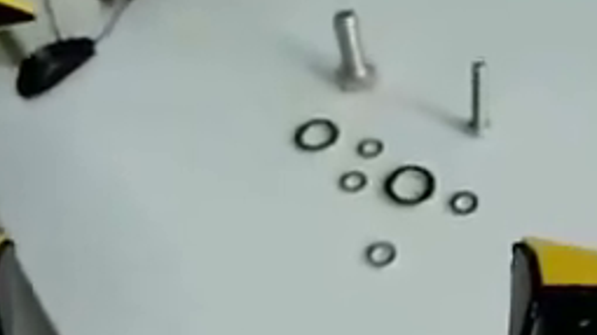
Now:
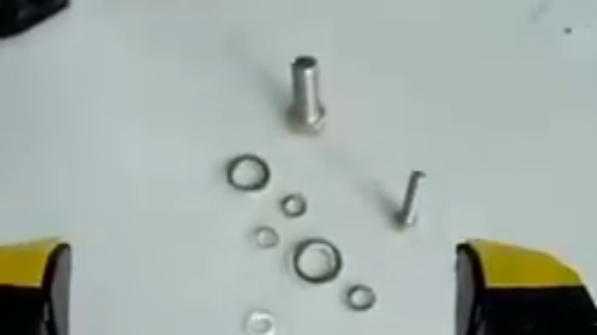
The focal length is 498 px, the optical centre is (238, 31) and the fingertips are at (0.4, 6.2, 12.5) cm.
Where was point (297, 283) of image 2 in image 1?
[398, 209]
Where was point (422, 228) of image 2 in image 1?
[497, 124]
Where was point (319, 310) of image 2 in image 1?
[427, 225]
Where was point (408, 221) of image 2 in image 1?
[482, 125]
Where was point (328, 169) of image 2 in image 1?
[392, 109]
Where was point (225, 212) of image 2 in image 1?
[308, 170]
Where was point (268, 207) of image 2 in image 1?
[346, 156]
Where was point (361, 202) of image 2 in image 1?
[432, 125]
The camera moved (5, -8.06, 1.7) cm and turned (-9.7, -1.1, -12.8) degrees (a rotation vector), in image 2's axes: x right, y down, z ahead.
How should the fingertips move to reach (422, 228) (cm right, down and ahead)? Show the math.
Match in image 1: (497, 124)
Lens distortion: large, but it has little effect on this depth
Corrected for the turn = (497, 124) rotated by (9.7, 1.1, 12.8) degrees = (485, 95)
Shift in y = 95 - 228 = -133 px
Pixels from centre = 95 - 31 = 64 px
Depth = (focal length * move down - pixels from centre * move ahead) / shift = (498 * (-8.06) - 64 * 1.7) / (-133) = (-4013.88 - 108.8) / (-133) = -4122.68 / (-133) = 31.0 cm
Right of the camera ≈ 12.8 cm
Down from the camera ≈ 13.6 cm
From the fingertips = (right, down, depth) - fingertips = (12.8, 13.6, 31.0) - (0.4, 6.2, 12.5) = (12.4, 7.4, 18.5) cm
Would the fingertips close on that exact spot? no
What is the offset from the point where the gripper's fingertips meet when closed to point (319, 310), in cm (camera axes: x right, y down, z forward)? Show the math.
Match in image 1: (427, 225)
Lens distortion: too large to triangulate
Depth ≈ 27.9 cm
Right of the camera ≈ 5.2 cm
Down from the camera ≈ 17.7 cm
From the fingertips = (right, down, depth) - fingertips = (5.2, 17.7, 27.9) - (0.4, 6.2, 12.5) = (4.8, 11.5, 15.4) cm
Would the fingertips close on that exact spot? no
